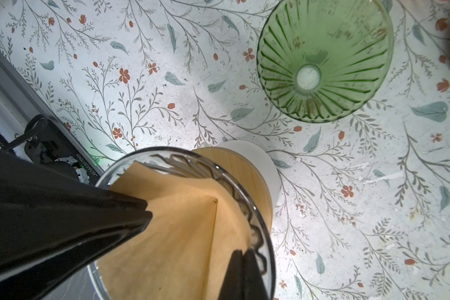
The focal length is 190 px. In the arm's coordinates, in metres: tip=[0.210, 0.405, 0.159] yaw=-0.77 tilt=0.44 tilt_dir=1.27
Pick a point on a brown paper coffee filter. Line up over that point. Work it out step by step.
Brown paper coffee filter: pixel (165, 251)
Going straight down, the gripper lands at: (266, 187)
Error right in the image ~ -0.057 m
Error up in the image ~ -0.013 m
Image right, in the arm's axes = (cos(yaw), sin(yaw)) = (cos(-0.77), sin(-0.77)) = (0.718, -0.696)
Image up, in the arm's axes = (-sin(yaw), cos(yaw)) = (0.696, 0.718)
Move = error right * image right + error up * image up = -0.057 * (0.718, -0.696) + (-0.013) * (0.696, 0.718) = (-0.050, 0.030) m
Goal = tip + move = (0.210, 0.405) + (-0.050, 0.030) = (0.160, 0.435) m
Distance to move = sqrt((-0.050)**2 + 0.030**2) = 0.058 m
Lined up before the move (within 0.02 m)? 0.058 >= 0.02, so no
